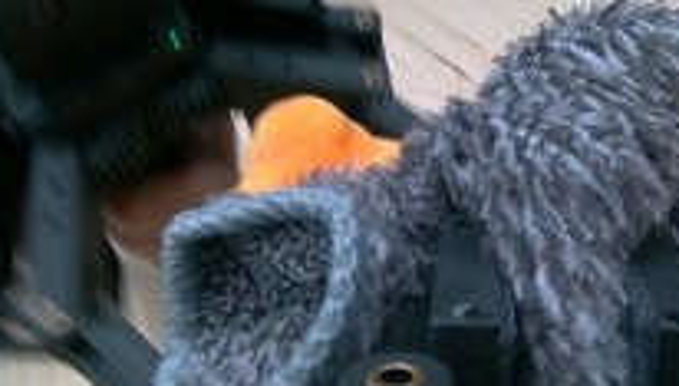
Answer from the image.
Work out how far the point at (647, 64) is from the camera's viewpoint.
9.0 centimeters.
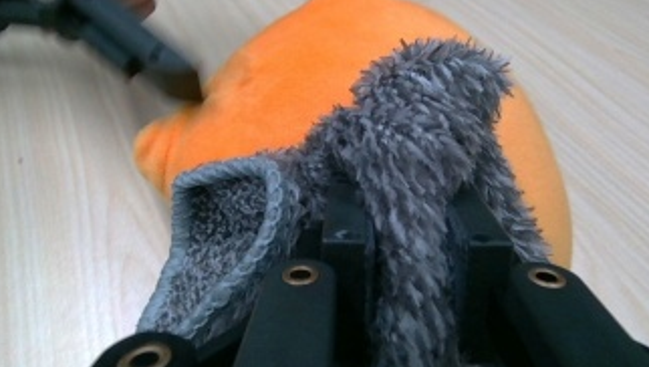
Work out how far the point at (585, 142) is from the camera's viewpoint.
25.0 centimeters.
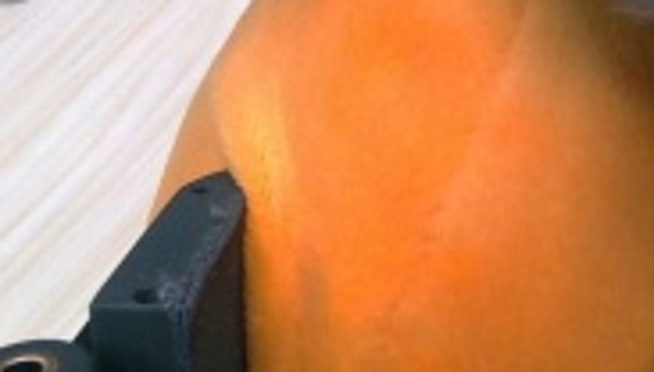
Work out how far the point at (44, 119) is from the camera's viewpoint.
34.9 centimeters.
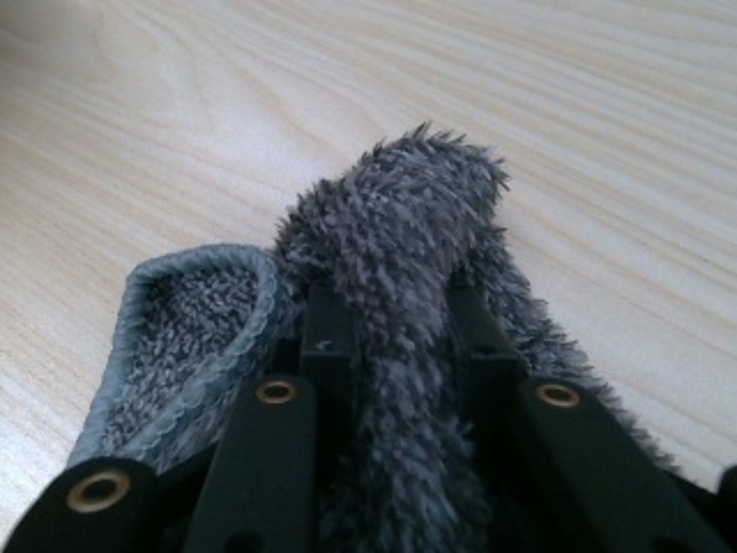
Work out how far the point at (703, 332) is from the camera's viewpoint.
12.3 centimeters.
